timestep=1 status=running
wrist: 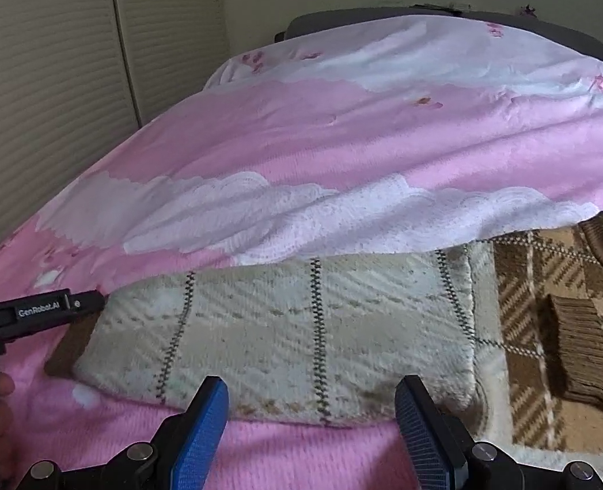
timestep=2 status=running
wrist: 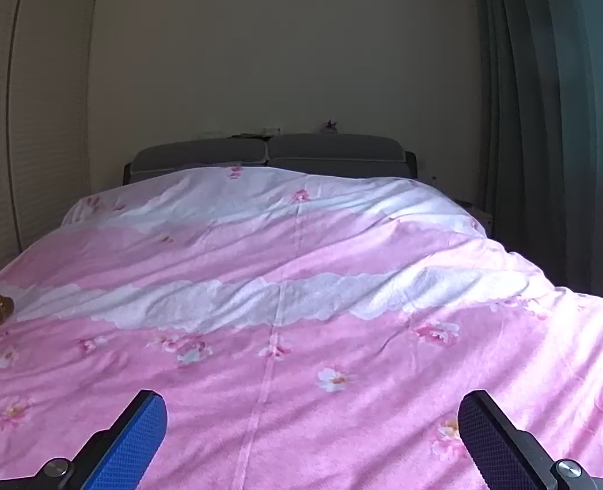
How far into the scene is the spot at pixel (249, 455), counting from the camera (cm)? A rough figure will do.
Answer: Approx. 34 cm.
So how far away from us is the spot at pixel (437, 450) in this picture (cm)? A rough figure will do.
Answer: Approx. 33 cm.
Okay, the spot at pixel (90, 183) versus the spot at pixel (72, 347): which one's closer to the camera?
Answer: The spot at pixel (72, 347).
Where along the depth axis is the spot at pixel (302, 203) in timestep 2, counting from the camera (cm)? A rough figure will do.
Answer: Approx. 101 cm.
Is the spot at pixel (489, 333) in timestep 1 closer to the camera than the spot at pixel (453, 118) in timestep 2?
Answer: Yep.
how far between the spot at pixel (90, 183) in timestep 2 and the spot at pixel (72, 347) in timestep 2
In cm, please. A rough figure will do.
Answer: Approx. 233 cm.
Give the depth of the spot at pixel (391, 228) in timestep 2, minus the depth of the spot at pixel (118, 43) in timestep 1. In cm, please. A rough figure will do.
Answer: -34 cm.
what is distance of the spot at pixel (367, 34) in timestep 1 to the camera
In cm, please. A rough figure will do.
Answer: Approx. 67 cm.
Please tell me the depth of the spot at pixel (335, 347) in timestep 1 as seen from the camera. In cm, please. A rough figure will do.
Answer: Approx. 21 cm.
